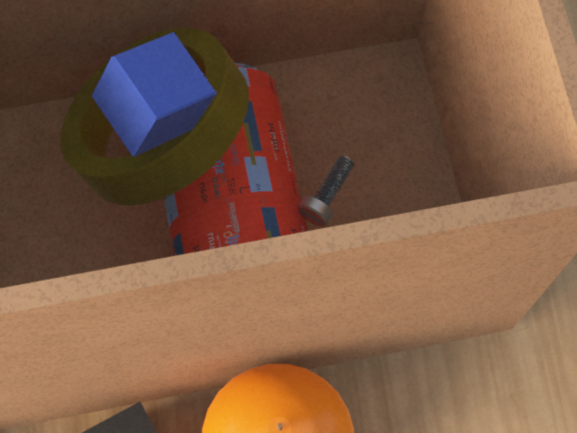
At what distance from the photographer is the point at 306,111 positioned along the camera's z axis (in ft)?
2.409

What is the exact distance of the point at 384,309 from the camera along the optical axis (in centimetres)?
58.7

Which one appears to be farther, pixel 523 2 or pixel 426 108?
pixel 426 108

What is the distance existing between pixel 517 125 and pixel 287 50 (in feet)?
0.649

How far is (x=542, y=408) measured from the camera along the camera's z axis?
68.2cm

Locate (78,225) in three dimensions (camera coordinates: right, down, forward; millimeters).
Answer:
(-122, 5, 706)

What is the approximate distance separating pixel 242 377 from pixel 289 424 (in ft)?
0.131

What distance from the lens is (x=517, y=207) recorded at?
48.6cm

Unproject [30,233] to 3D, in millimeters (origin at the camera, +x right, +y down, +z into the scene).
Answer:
(-149, 10, 704)

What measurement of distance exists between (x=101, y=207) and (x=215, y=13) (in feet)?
0.435

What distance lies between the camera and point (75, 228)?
705 millimetres

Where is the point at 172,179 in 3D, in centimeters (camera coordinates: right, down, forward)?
(-5.7, -1.8, 59.9)

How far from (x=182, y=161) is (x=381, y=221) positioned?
14.5cm

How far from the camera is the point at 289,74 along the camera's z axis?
2.434ft

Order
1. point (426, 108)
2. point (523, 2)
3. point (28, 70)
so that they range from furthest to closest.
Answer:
point (426, 108), point (28, 70), point (523, 2)

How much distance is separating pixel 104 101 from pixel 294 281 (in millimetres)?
134

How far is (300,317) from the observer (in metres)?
0.566

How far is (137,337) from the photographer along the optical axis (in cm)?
54.1

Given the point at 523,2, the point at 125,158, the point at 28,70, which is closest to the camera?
the point at 523,2

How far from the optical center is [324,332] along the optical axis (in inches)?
23.86

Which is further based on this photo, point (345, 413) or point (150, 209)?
point (150, 209)

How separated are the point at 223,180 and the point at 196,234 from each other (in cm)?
3.2
